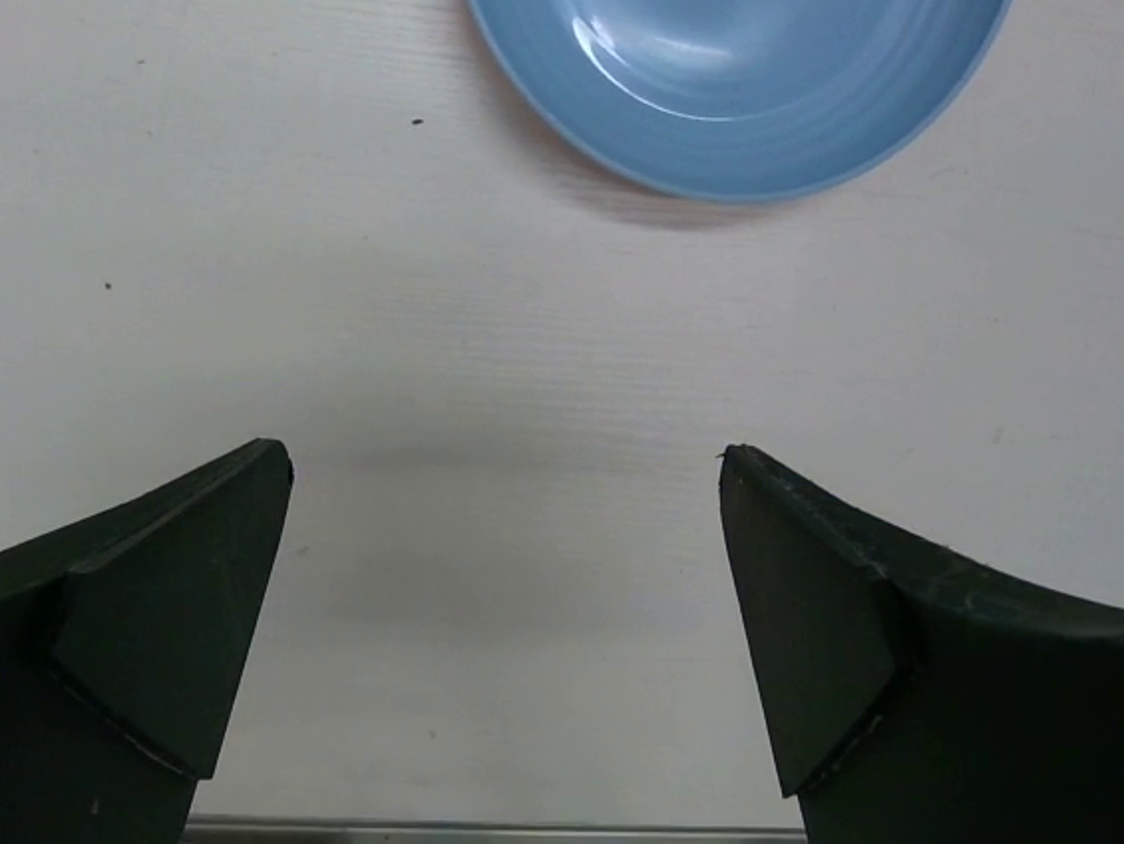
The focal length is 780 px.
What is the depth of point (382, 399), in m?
0.318
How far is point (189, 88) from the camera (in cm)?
28.8
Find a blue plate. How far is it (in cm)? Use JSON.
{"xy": [731, 42], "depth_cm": 29.2}
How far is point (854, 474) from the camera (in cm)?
33.6
